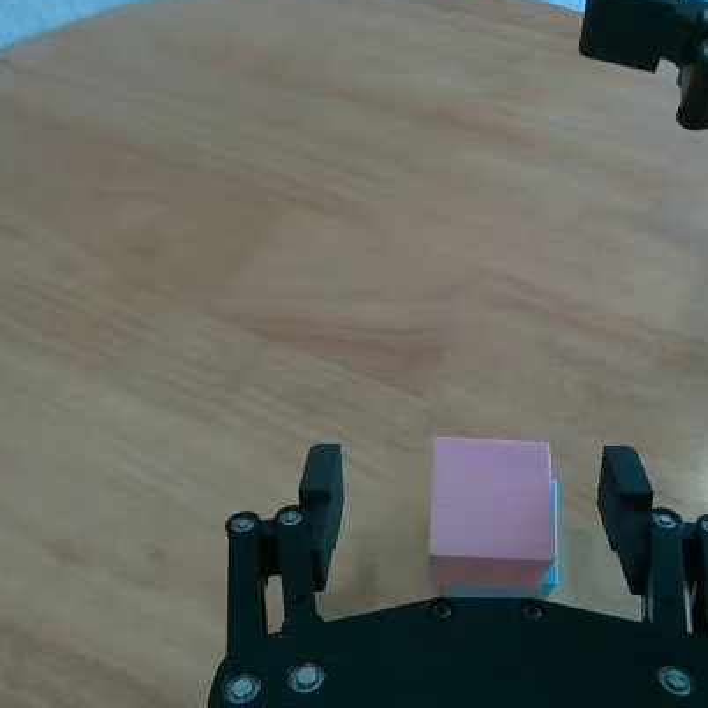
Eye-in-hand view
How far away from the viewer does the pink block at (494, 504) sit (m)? Around 0.161 meters.
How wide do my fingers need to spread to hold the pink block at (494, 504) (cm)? About 2.8 centimeters, judging by the image.
